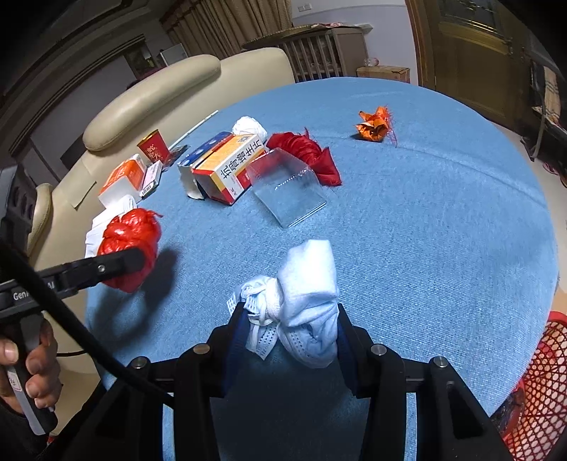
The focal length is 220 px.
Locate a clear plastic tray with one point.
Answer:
(287, 187)

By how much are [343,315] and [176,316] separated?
0.501 ft

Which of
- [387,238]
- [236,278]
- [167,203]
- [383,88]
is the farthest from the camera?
[383,88]

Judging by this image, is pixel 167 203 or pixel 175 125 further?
pixel 175 125

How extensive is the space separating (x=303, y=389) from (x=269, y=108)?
21.50 inches

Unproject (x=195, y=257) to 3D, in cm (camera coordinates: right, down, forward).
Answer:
(-9.5, 0.9, 21.2)

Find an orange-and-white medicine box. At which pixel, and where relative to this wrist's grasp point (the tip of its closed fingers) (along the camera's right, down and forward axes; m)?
[231, 167], offset (-0.062, -0.127, 0.093)

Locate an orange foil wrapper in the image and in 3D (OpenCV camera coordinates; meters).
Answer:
(373,125), at (0.114, -0.163, 0.236)

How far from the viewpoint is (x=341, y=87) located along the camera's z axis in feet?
1.425

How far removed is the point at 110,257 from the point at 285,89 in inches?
26.74

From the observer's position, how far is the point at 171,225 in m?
0.263

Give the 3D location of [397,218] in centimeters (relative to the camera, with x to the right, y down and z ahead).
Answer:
(9.5, -2.6, 16.9)

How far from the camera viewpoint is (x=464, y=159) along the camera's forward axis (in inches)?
7.25

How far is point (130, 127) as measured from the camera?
1.491 ft

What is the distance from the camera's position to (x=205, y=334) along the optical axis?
0.517ft

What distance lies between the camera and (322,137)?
0.281 meters

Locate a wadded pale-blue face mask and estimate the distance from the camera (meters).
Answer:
(301, 301), 0.095 meters

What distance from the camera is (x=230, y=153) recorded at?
0.716ft

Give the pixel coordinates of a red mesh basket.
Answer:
[542, 383]

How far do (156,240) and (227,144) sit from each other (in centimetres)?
15.2

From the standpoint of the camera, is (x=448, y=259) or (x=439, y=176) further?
(x=439, y=176)

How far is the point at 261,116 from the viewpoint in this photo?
16.59 inches

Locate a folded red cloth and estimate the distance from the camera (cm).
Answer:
(305, 155), 21.3 cm
